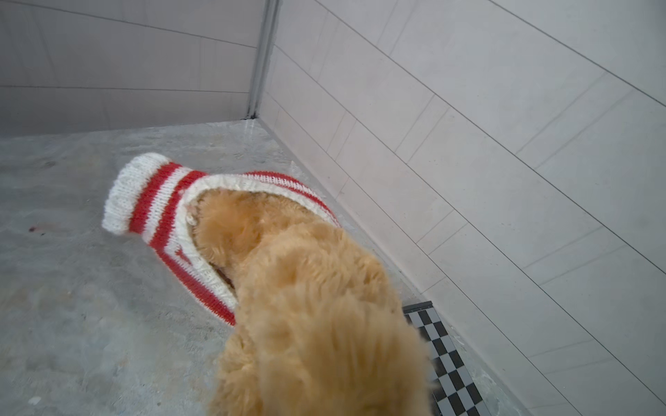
Q1. camera to the spot at pixel (275, 59) distance pls
[a] 31.0 cm
[b] 67.1 cm
[c] 14.3 cm
[d] 145.2 cm
A1. b

Q2. Estimate depth: the spot at pixel (584, 243).
[a] 13.2 cm
[b] 22.5 cm
[c] 38.3 cm
A2. c

Q3. closer one? the spot at pixel (85, 381) / the spot at pixel (567, 376)
[a] the spot at pixel (85, 381)
[b] the spot at pixel (567, 376)
A3. a

Q4. Compute the depth of the spot at pixel (467, 197) in camera coordinates.
[a] 47.4 cm
[b] 24.0 cm
A4. a

Q5. Distance, the spot at pixel (85, 381) to the spot at pixel (567, 376)?
[a] 78.7 cm
[b] 35.9 cm
A5. a

Q6. Please determine whether the spot at pixel (445, 382) is closer to the camera than the spot at pixel (87, 234).
[a] Yes
[b] No
A6. b

